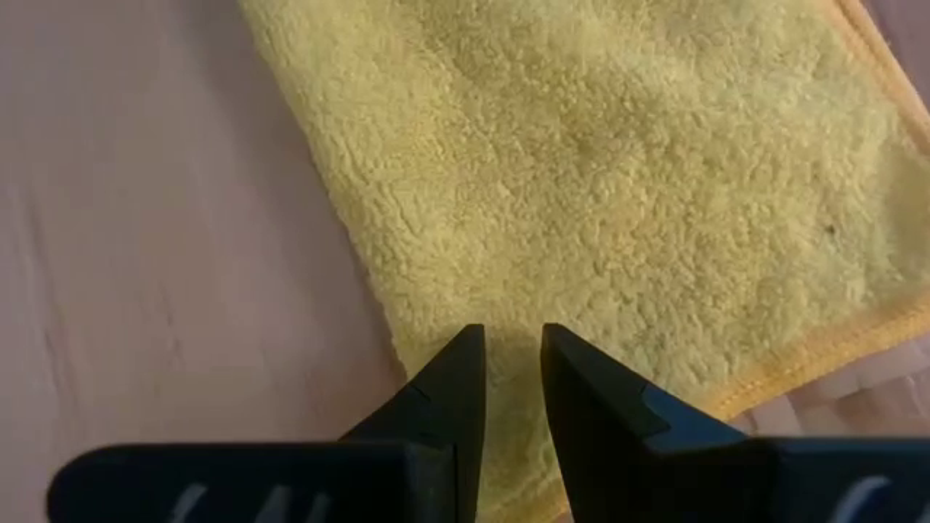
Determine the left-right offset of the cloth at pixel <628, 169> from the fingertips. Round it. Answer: 0.03 m to the right
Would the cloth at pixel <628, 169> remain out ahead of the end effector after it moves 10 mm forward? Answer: Yes
